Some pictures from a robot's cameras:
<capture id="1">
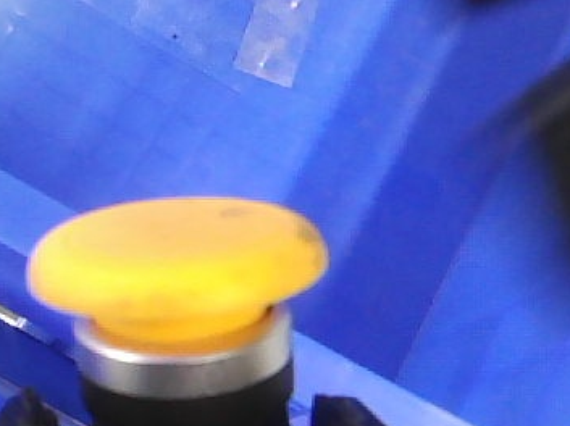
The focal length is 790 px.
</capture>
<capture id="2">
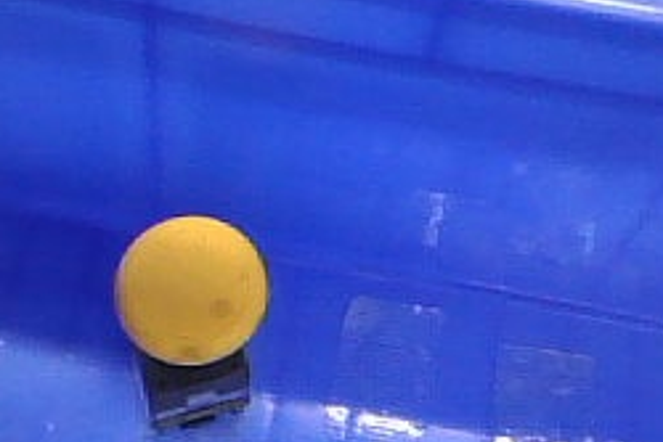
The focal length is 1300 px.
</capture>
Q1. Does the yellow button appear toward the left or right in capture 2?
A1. left

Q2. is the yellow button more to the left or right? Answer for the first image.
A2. left

